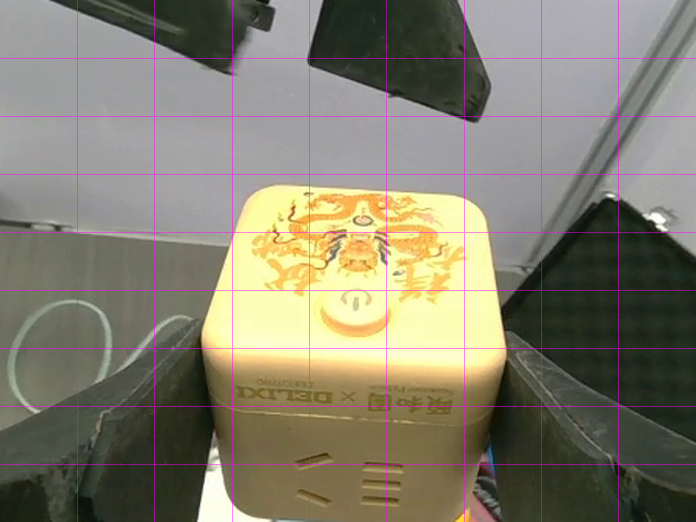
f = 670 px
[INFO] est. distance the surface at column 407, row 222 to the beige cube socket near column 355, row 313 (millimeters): 33
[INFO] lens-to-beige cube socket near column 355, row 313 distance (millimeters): 121
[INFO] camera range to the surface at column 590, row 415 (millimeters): 92
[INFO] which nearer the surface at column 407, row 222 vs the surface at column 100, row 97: surface at column 407, row 222
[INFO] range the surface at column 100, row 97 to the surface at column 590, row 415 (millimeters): 695
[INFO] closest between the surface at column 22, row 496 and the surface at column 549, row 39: surface at column 22, row 496
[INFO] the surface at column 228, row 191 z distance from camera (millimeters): 802
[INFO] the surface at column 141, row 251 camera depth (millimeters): 734
